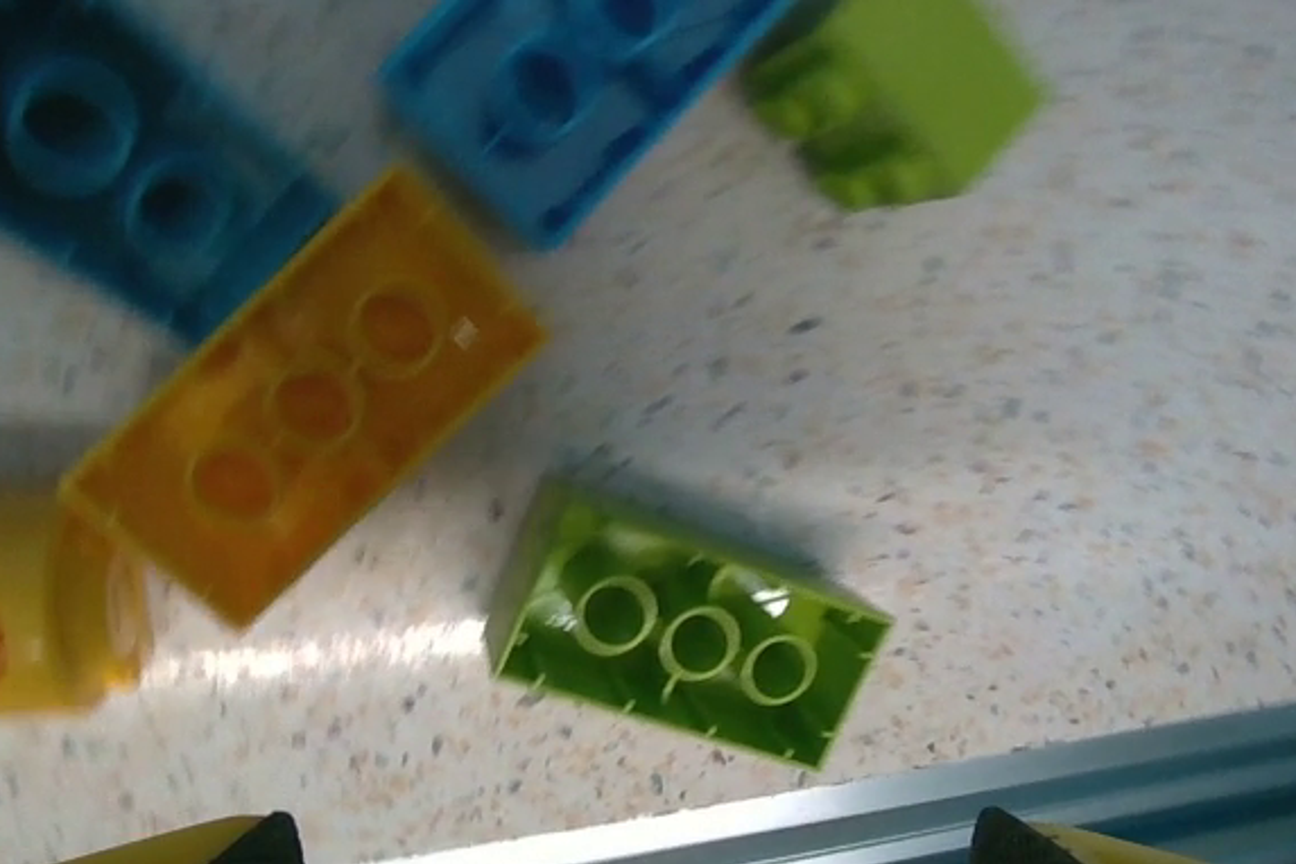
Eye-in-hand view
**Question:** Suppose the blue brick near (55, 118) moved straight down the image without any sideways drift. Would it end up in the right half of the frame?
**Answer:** No

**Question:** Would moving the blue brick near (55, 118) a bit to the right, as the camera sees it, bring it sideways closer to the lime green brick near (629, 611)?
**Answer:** Yes

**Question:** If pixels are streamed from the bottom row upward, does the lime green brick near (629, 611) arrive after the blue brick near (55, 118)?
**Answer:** No

